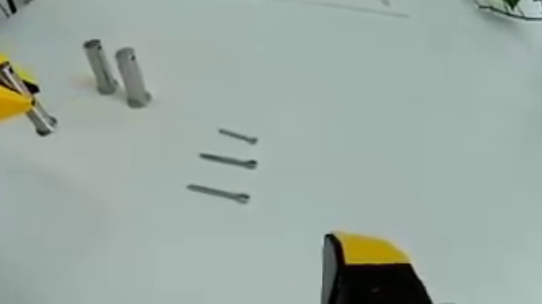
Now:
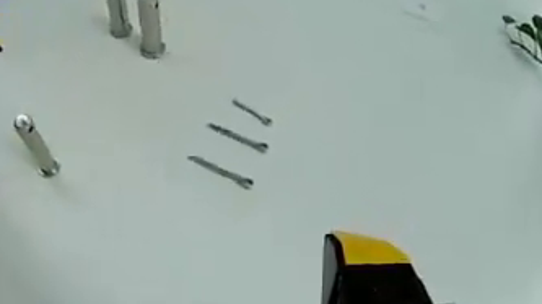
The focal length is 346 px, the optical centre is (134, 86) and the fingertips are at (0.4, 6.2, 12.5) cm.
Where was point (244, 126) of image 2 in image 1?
[232, 149]
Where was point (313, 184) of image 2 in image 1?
[305, 187]
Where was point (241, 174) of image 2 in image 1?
[236, 191]
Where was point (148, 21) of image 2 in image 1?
[130, 74]
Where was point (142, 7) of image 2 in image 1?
[121, 62]
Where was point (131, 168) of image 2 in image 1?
[134, 205]
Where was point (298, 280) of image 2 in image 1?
[296, 281]
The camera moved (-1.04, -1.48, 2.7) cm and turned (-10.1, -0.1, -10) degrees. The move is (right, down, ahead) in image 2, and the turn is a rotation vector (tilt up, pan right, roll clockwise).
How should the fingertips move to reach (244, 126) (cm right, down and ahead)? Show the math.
Same point in image 1: (232, 149)
Lens distortion: too large to triangulate
Estimated depth ≈ 27.9 cm
Right of the camera ≈ 9.2 cm
Down from the camera ≈ 3.3 cm
Offset = (right, down, depth) − fingertips = (9.2, 3.3, 27.9) − (0.4, 6.2, 12.5) = (8.8, -2.9, 15.4) cm
Would closing now pinch that exact spot? no
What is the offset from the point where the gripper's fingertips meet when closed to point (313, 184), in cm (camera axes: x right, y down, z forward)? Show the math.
Same point in image 1: (305, 187)
Lens distortion: too large to triangulate
Estimated depth ≈ 23.3 cm
Right of the camera ≈ 13.7 cm
Down from the camera ≈ 7.5 cm
Offset = (right, down, depth) − fingertips = (13.7, 7.5, 23.3) − (0.4, 6.2, 12.5) = (13.3, 1.3, 10.8) cm
Would closing now pinch that exact spot? no
